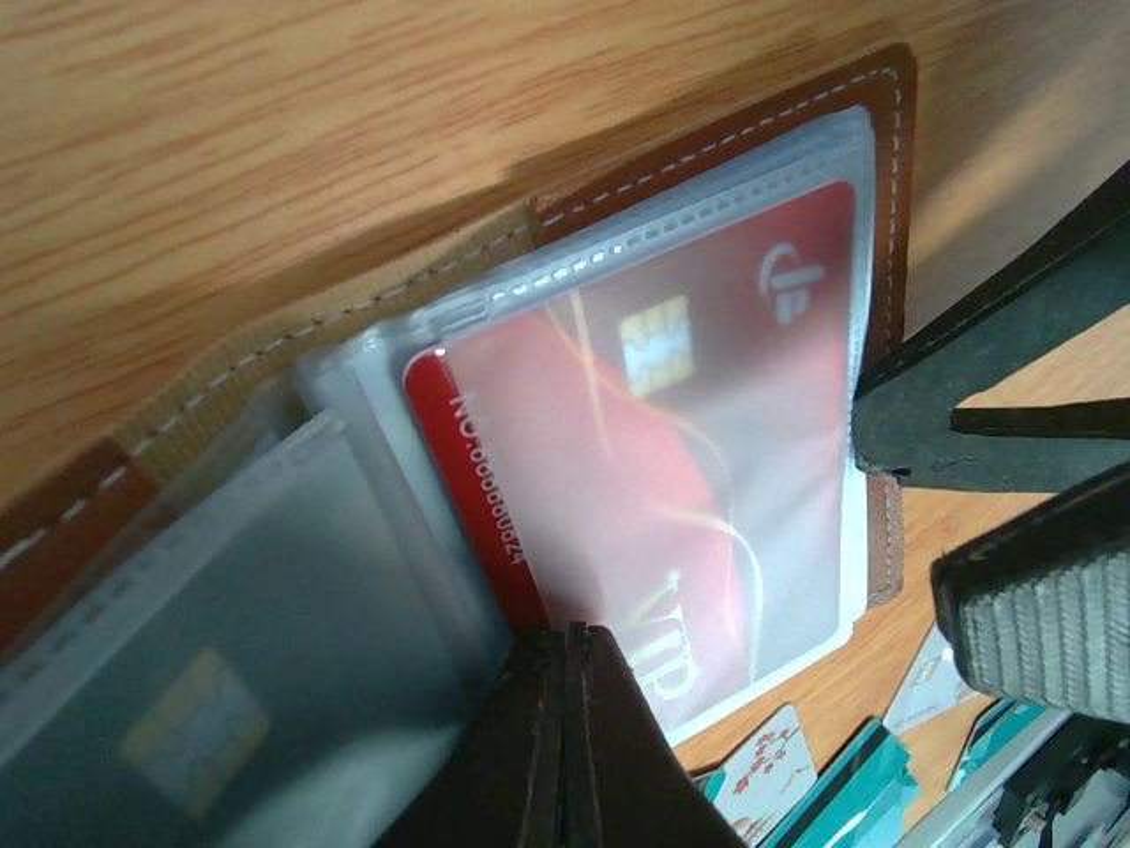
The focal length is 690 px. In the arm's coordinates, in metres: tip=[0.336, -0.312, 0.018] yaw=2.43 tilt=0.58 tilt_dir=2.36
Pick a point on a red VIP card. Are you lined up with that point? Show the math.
Red VIP card: at (680, 460)
Spot straight below the gripper: (536, 630)
Offset right in the image: about 0.015 m
Offset up in the image: about 0.030 m
Image right, in the arm's axes = (cos(yaw), sin(yaw)) = (cos(2.43), sin(2.43)) = (-0.757, 0.653)
Image up, in the arm's axes = (-sin(yaw), cos(yaw)) = (-0.653, -0.757)
Move = offset right * image right + offset up * image up = 0.015 * (-0.757, 0.653) + 0.030 * (-0.653, -0.757) = (-0.031, -0.013) m
New position = tip + move = (0.336, -0.312) + (-0.031, -0.013) = (0.305, -0.325) m
Length of the move = sqrt((-0.031)^2 + (-0.013)^2) = 0.034 m
Lined up (within 0.02 m)? 0.034 >= 0.02, so no
